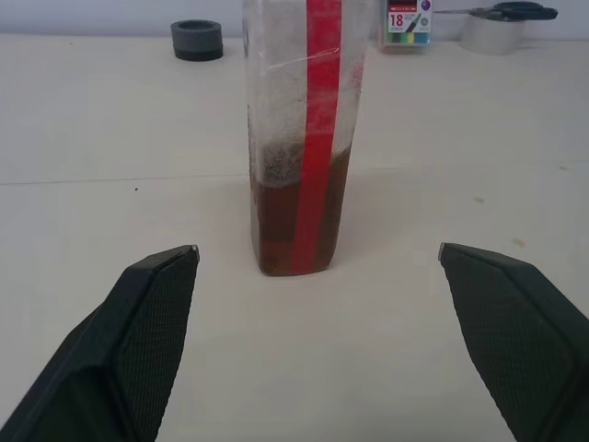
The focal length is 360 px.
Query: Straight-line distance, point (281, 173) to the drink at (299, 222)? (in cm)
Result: 2.8 centimetres
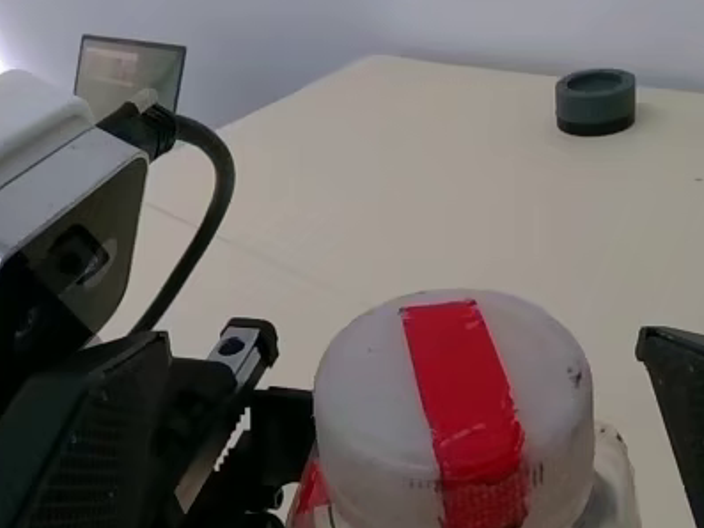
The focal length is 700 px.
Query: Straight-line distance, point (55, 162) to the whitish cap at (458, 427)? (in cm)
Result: 7.8 centimetres
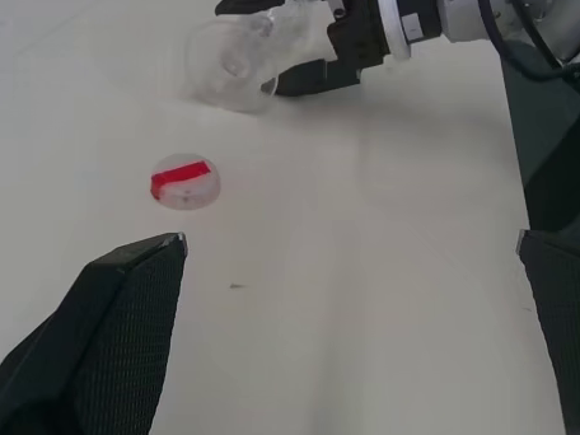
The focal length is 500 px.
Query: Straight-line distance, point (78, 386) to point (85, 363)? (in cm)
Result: 0.3 centimetres
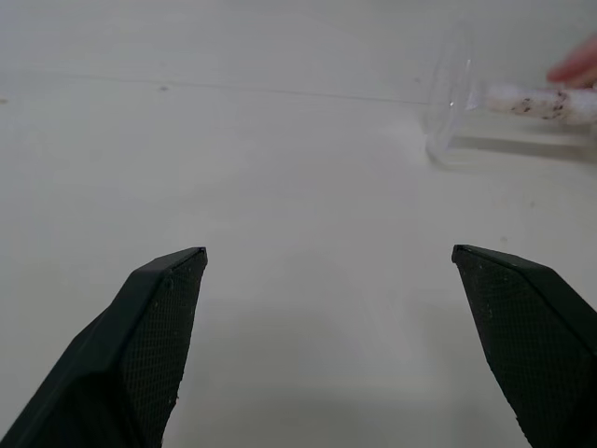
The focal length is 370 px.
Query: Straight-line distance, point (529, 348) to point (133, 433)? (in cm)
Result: 7.4 centimetres
